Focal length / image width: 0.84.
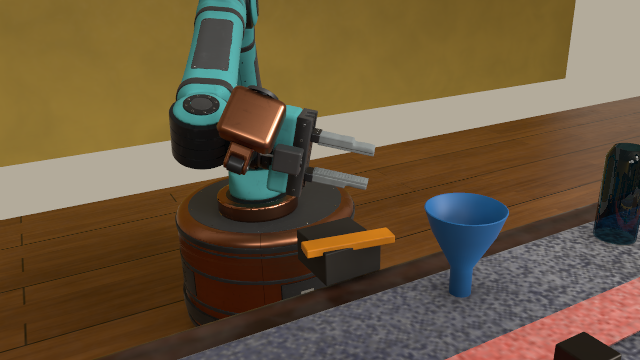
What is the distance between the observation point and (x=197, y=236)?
1.624 metres

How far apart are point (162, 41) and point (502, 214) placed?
11.832 ft

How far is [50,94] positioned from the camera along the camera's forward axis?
3617mm

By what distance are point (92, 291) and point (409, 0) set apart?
12.036ft

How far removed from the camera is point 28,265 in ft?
7.691

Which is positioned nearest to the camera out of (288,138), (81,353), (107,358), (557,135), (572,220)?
(107,358)

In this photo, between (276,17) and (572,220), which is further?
(276,17)

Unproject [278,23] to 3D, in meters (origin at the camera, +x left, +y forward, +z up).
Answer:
(0.322, 4.218, 1.216)

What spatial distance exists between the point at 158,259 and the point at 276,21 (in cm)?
245.0

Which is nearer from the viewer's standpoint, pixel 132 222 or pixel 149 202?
pixel 132 222

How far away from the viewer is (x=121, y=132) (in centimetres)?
390.8

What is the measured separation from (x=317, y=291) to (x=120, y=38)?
3.461 m

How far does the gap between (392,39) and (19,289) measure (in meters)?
3.586

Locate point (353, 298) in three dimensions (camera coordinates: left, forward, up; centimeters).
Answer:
(-4.4, 71.9, -15.7)

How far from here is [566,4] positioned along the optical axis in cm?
563.3

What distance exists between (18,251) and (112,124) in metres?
1.571

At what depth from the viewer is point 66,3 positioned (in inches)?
137.86

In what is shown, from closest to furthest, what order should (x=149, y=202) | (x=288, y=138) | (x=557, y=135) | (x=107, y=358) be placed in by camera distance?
(x=107, y=358) → (x=288, y=138) → (x=149, y=202) → (x=557, y=135)

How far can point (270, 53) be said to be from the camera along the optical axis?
13.982ft

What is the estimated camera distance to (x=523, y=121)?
170.70 inches

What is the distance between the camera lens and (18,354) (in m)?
1.785

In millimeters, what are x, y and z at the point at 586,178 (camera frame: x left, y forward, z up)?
(-1537, 3133, 9)

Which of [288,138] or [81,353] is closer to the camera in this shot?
[288,138]
